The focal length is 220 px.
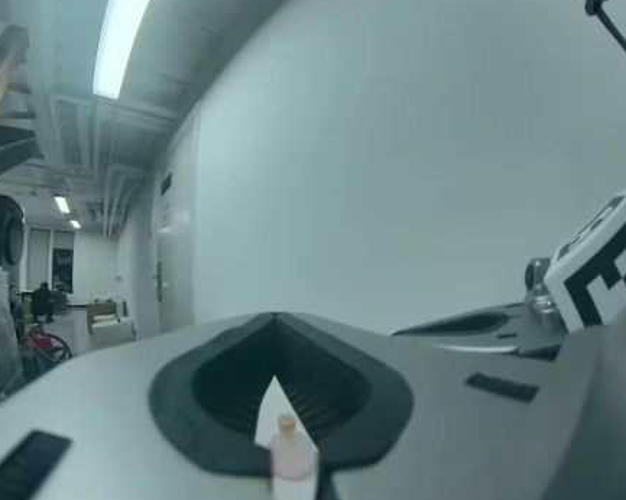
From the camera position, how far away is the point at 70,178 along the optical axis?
4.937 feet

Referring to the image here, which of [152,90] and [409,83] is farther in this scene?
[152,90]

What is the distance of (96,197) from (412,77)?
12.121 feet

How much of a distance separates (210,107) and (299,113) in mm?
677

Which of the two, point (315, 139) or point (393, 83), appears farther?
point (315, 139)

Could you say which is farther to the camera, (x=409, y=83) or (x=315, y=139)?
(x=315, y=139)

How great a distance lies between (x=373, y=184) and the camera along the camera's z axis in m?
0.433

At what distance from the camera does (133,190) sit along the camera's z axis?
2056 mm

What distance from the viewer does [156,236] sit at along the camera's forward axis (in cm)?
146.5

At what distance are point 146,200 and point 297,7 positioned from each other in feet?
6.913

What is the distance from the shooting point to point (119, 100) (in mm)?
807

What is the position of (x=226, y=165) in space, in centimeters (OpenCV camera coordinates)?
(-34.1, -33.3, 77.3)

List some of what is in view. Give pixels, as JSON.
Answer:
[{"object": "container", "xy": [289, 453]}]

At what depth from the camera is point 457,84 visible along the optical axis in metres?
0.303

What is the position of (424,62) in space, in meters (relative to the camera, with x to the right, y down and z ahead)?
(0.243, -0.357, 0.326)

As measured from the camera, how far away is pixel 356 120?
43.6 cm

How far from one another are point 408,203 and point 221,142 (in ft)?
2.575

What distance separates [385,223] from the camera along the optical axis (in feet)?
1.398
